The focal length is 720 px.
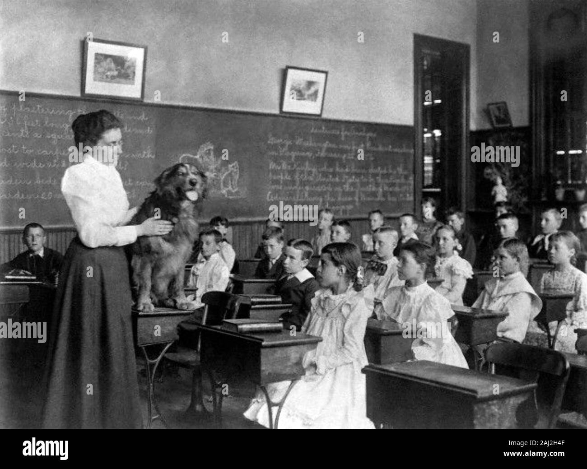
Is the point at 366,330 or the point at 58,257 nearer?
the point at 366,330

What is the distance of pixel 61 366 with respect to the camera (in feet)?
8.68

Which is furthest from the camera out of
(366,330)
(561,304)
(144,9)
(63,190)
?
(144,9)

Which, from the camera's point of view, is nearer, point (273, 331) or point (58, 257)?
point (273, 331)

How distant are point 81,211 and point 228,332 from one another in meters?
0.74

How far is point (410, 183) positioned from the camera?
30.5 feet

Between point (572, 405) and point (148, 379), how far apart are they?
1.93 meters

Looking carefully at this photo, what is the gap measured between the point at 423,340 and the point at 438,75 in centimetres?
740

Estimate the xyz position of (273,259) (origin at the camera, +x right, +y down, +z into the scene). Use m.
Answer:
(-0.16, 0.19, 5.64)

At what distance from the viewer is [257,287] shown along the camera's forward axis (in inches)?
201

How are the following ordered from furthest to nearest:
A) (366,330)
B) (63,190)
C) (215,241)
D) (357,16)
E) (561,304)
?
(357,16) > (215,241) > (561,304) > (366,330) > (63,190)

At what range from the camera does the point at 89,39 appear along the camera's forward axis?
6.61 m

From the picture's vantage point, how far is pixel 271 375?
272 centimetres

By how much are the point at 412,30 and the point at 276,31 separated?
6.77 feet

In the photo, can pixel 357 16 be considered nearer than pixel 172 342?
No

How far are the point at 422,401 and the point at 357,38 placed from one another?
7.03 meters

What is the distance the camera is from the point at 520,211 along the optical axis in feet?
30.5

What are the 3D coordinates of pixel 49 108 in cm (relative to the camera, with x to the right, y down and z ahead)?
(-218, -113, 645)

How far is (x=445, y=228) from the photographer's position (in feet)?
18.2

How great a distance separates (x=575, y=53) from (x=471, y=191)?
219 cm

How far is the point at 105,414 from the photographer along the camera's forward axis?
8.84 ft

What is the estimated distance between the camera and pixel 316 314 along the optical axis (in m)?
3.41

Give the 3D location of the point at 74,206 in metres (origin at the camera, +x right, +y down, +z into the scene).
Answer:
(-0.82, -0.10, 2.70)
